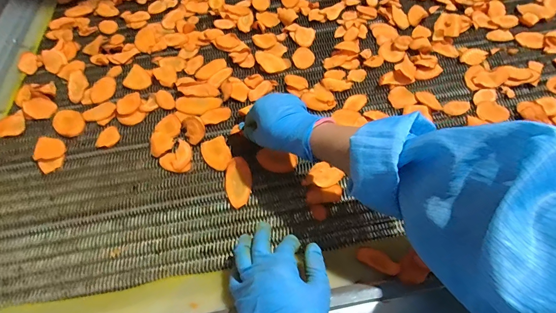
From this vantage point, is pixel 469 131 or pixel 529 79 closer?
pixel 469 131

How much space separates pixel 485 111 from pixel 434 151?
0.351 meters

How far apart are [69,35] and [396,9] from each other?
2.327 ft

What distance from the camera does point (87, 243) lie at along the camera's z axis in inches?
17.42

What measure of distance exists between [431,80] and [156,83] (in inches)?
19.91

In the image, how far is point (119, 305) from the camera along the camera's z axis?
372 mm

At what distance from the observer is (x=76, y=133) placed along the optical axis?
0.538 m

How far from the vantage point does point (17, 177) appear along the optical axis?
0.498m

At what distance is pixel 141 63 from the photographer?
63.5 centimetres

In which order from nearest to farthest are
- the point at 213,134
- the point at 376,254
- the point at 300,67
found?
1. the point at 376,254
2. the point at 213,134
3. the point at 300,67

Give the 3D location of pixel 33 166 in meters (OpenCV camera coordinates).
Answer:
(-0.390, 0.016, 0.510)

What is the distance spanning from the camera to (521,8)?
680mm

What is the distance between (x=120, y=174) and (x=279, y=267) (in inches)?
12.55

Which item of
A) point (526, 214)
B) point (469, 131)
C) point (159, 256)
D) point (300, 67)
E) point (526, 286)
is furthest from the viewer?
point (300, 67)

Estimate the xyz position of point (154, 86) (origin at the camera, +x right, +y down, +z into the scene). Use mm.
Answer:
(-228, -129, 590)

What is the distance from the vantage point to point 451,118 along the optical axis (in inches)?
20.54

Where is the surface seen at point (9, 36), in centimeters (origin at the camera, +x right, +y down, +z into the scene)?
(-56.5, -25.1, 67.2)

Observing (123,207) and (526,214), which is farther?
(123,207)

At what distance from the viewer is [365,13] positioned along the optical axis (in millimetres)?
707

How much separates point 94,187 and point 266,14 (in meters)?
0.498

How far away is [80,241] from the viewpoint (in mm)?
444

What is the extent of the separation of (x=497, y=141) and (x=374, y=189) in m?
0.108

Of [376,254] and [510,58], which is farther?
[510,58]
